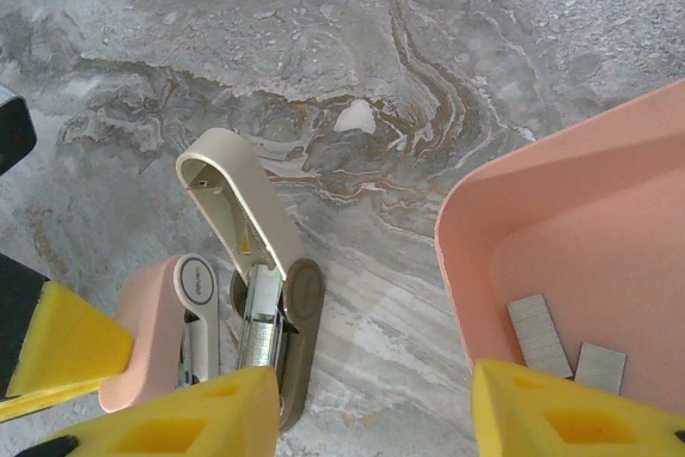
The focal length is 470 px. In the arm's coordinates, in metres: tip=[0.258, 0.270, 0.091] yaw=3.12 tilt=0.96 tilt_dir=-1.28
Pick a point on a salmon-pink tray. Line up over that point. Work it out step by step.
Salmon-pink tray: at (607, 232)
Spot straight below the gripper: (466, 403)
Gap right in the picture ~ 0.053 m
Gap up in the picture ~ 0.050 m
Picture right, in the arm's axes = (cos(yaw), sin(yaw)) = (cos(3.12), sin(3.12)) = (-1.000, 0.022)
Picture up, in the arm's axes = (-sin(yaw), cos(yaw)) = (-0.022, -1.000)
Move = gap right * picture right + gap up * picture up = 0.053 * (-1.000, 0.022) + 0.050 * (-0.022, -1.000) = (-0.054, -0.049) m
Target = tip + move = (0.258, 0.270) + (-0.054, -0.049) = (0.204, 0.221) m
Distance to move = sqrt((-0.054)**2 + (-0.049)**2) = 0.073 m
Lined up before the move (within 0.02 m)? 0.073 >= 0.02, so no
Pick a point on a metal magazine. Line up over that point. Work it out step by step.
Metal magazine: at (263, 328)
Spot straight below the gripper: (466, 403)
Gap right in the picture ~ -0.069 m
Gap up in the picture ~ 0.029 m
Picture right, in the arm's axes = (cos(yaw), sin(yaw)) = (cos(3.12), sin(3.12)) = (-1.000, 0.022)
Picture up, in the arm's axes = (-sin(yaw), cos(yaw)) = (-0.022, -1.000)
Move = gap right * picture right + gap up * picture up = -0.069 * (-1.000, 0.022) + 0.029 * (-0.022, -1.000) = (0.068, -0.031) m
Target = tip + move = (0.258, 0.270) + (0.068, -0.031) = (0.326, 0.239) m
Distance to move = sqrt(0.068**2 + (-0.031)**2) = 0.075 m
Lined up before the move (within 0.02 m)? 0.075 >= 0.02, so no
